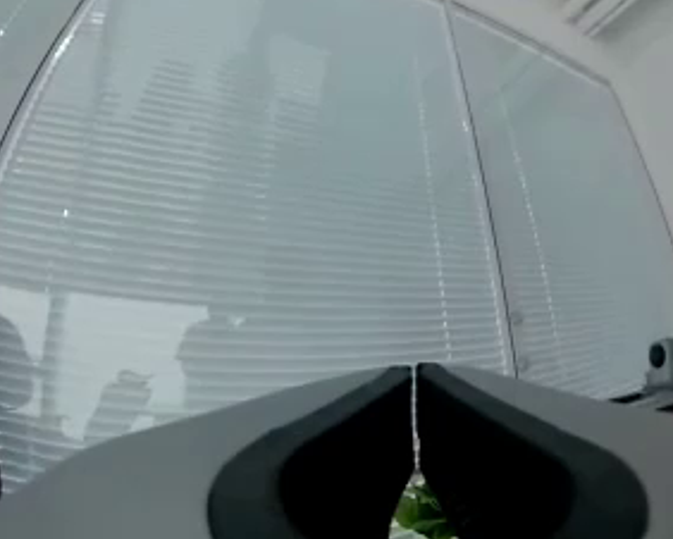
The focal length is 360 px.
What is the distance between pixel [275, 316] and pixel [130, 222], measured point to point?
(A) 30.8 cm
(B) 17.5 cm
(A)
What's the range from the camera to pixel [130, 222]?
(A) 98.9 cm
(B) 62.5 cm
(B)
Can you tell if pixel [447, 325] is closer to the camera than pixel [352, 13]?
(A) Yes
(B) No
(A)
